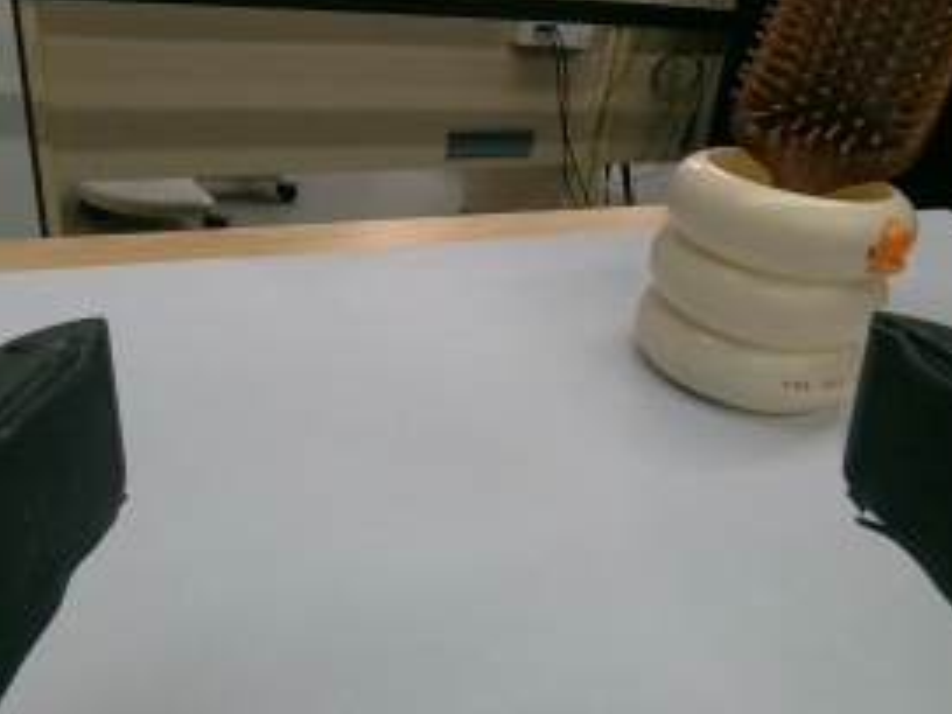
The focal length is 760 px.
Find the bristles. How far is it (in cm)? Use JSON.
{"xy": [866, 43], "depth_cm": 32.6}
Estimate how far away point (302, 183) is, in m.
2.34
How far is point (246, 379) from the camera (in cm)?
32.8
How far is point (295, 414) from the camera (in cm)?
30.8
